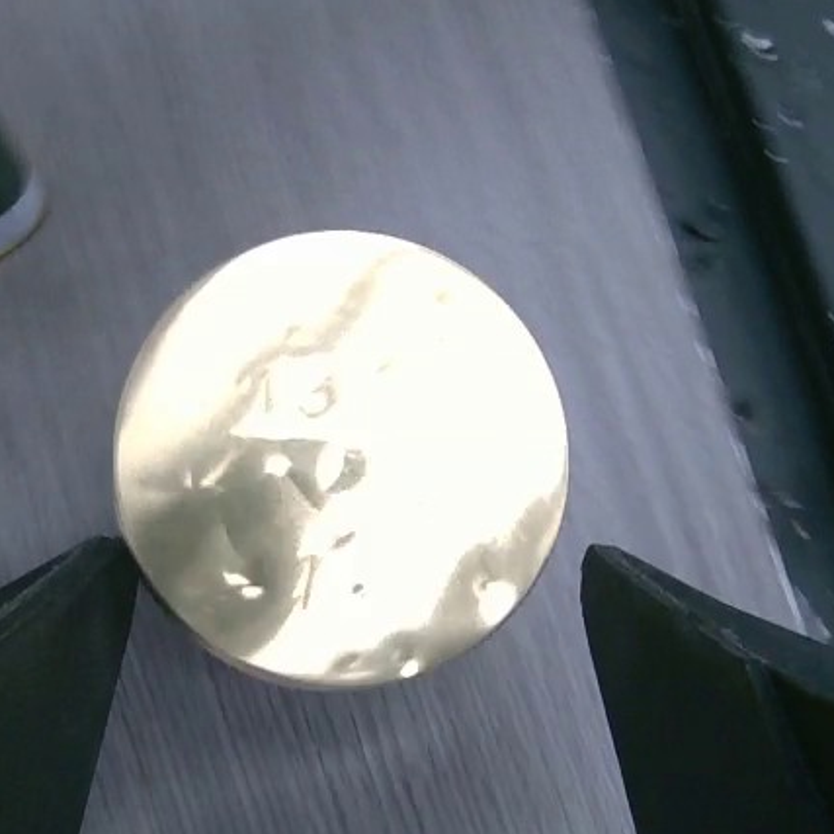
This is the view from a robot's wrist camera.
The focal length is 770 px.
How wide should I open the fingers to get around the round gold lid at [342, 426]? [cm]

about 7.8cm

Camera distance of the round gold lid at [342, 426]? [cm]

about 13.1cm

